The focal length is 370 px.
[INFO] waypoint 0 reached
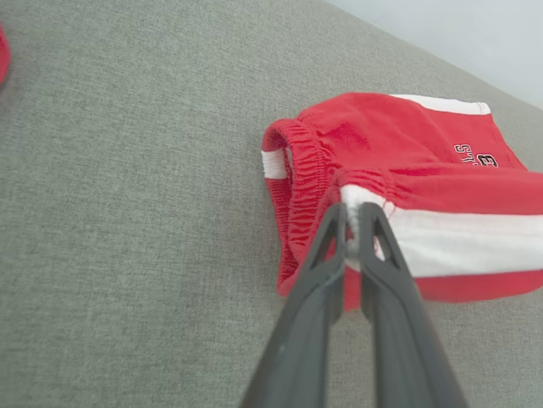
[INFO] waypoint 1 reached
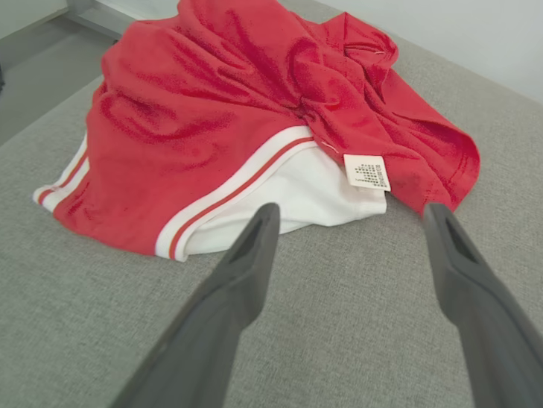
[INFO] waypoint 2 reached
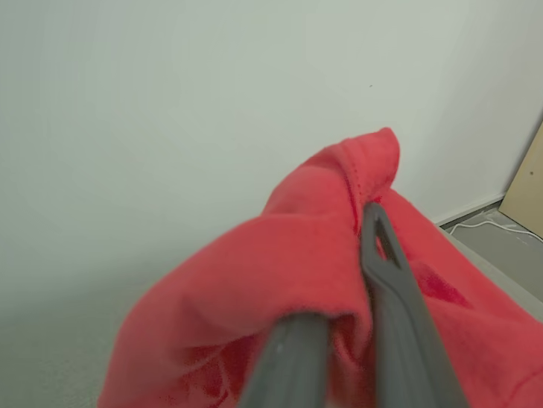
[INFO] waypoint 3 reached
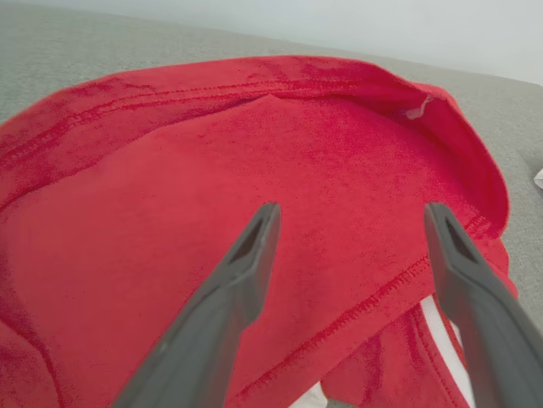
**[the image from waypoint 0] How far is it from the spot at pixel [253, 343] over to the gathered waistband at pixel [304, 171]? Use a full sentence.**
The distance from the spot at pixel [253, 343] to the gathered waistband at pixel [304, 171] is 83 millimetres.

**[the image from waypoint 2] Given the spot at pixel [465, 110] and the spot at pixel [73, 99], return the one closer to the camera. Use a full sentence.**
Of the spot at pixel [465, 110] and the spot at pixel [73, 99], the shallower in depth is the spot at pixel [73, 99].

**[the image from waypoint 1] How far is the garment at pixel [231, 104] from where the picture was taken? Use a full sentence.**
The estimated depth of the garment at pixel [231, 104] from the camera is 225 millimetres.

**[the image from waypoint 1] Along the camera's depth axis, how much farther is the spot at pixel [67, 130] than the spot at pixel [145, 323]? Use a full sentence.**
The depth of the spot at pixel [67, 130] minus the depth of the spot at pixel [145, 323] comes out to 73 millimetres.

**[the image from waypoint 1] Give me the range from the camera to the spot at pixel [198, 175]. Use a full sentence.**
From the lens, the spot at pixel [198, 175] is about 234 millimetres away.

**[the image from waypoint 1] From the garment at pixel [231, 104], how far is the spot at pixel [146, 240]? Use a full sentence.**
A string stretched from the garment at pixel [231, 104] to the spot at pixel [146, 240] would measure 90 millimetres.

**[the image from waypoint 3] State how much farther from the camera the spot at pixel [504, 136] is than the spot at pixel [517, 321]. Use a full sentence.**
Measured from the camera, the spot at pixel [504, 136] sits behind the spot at pixel [517, 321] by 301 millimetres.

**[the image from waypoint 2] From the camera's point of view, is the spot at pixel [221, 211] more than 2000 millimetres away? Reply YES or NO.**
NO

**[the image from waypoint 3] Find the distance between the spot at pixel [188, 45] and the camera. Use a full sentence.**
The spot at pixel [188, 45] has a depth from the camera of 336 millimetres.

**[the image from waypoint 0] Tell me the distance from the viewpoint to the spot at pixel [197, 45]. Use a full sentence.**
The camera is separated from the spot at pixel [197, 45] by 234 millimetres.

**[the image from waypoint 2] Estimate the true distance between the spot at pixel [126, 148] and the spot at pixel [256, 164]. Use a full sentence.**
From the spot at pixel [126, 148] to the spot at pixel [256, 164] it is 199 millimetres.

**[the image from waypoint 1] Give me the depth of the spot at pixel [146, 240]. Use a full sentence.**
From the lens, the spot at pixel [146, 240] is about 217 millimetres away.

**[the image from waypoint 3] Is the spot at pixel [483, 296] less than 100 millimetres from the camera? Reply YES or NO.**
YES

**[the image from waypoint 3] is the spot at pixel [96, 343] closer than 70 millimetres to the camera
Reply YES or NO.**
NO

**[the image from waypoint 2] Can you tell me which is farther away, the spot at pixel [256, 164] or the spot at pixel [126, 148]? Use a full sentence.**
Of the spot at pixel [256, 164] and the spot at pixel [126, 148], the camera is farther from the spot at pixel [256, 164].

